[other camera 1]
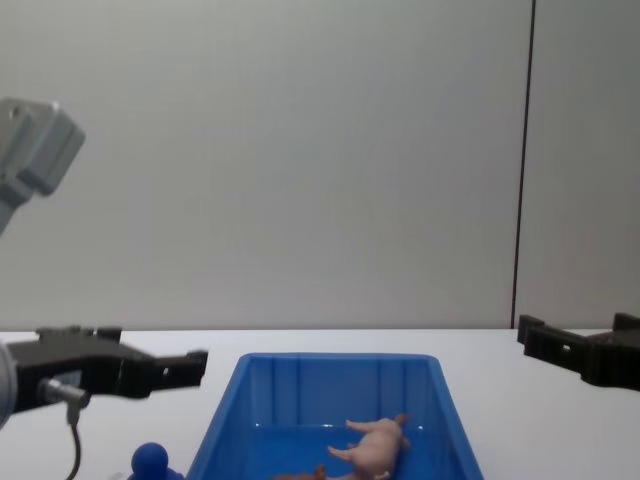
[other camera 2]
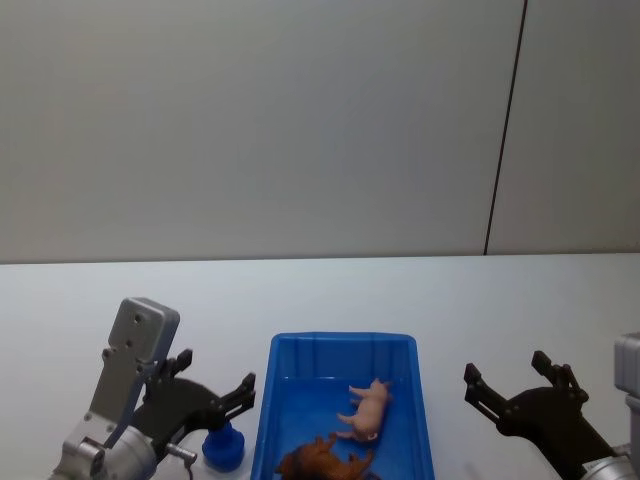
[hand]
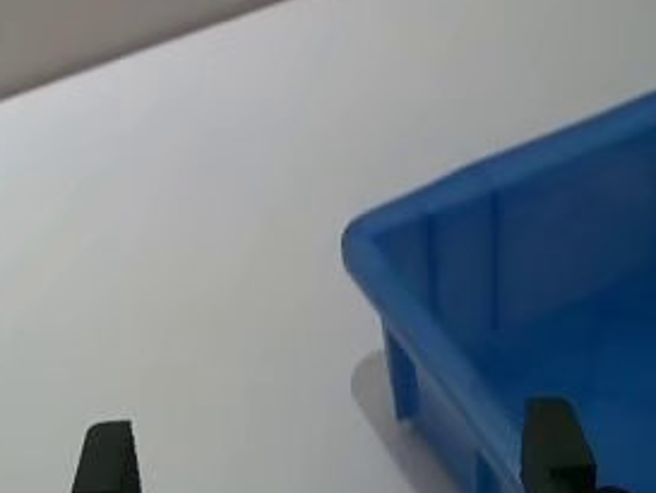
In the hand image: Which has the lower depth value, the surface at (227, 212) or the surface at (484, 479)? the surface at (484, 479)
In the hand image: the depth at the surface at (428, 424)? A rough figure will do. 30 cm
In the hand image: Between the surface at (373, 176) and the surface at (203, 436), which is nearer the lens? the surface at (203, 436)
